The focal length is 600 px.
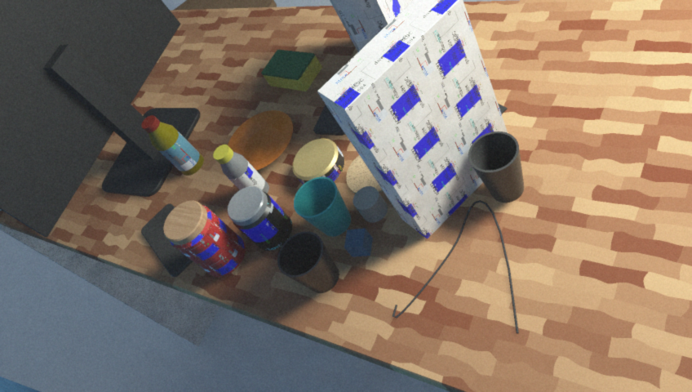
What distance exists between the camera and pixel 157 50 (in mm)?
1243

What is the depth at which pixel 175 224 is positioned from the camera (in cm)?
91.1

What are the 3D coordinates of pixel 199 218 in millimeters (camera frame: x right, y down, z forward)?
(-219, 34, 895)

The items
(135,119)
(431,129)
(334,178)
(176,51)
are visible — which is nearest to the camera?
(431,129)

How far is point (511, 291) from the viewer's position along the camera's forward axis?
0.759 metres

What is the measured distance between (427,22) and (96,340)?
1.941m

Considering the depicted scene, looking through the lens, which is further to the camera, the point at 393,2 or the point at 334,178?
the point at 334,178

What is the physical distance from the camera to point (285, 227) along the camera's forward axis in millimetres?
949

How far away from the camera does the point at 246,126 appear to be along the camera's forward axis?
3.770ft

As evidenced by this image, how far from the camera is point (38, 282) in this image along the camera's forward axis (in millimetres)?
2497

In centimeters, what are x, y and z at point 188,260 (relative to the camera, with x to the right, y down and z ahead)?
(-26.8, 10.9, 102.3)

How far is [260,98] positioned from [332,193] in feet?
1.212

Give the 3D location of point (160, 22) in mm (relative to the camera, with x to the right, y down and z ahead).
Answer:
(-386, -360, 1245)

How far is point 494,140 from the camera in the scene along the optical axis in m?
0.806

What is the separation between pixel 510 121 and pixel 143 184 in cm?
71.6

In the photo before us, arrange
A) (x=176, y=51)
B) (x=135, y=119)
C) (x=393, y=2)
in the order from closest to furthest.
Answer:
1. (x=393, y=2)
2. (x=135, y=119)
3. (x=176, y=51)

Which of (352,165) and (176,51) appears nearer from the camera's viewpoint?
(352,165)

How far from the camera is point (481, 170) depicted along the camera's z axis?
772mm

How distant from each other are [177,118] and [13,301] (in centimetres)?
171.4

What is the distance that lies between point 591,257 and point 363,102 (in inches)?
13.69

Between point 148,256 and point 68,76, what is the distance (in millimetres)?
345

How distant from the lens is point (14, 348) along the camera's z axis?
2.334 m

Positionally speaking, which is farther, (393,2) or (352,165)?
(352,165)
